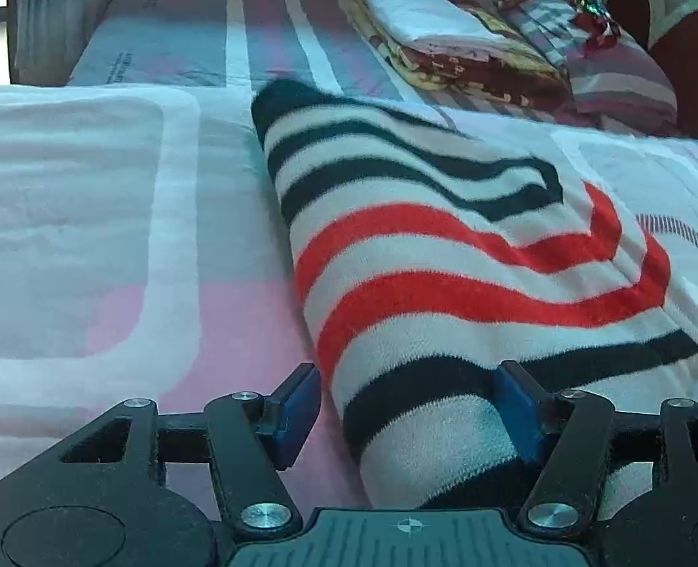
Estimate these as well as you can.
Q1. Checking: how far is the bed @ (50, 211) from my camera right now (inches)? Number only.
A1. 8.8

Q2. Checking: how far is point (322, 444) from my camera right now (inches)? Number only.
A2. 7.1

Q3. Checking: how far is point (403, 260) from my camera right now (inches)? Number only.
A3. 6.4

